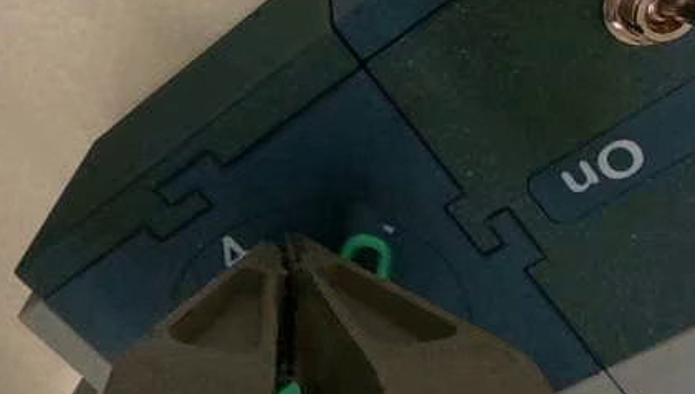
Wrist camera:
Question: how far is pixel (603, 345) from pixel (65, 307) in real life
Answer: The direct distance between pixel (65, 307) and pixel (603, 345) works out to 130 mm.

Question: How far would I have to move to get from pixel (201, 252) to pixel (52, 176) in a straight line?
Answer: As the crow flies, pixel (201, 252) to pixel (52, 176) is 117 mm.

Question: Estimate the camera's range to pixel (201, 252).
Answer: The z-distance from the camera to pixel (201, 252) is 163 mm.

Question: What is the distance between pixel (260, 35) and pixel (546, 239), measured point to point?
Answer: Pixel (260, 35) and pixel (546, 239) sit about 83 mm from each other.

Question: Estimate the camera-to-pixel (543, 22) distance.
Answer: The camera sees pixel (543, 22) at a depth of 140 mm.

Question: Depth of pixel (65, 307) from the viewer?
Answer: Pixel (65, 307) appears at a camera distance of 170 mm.

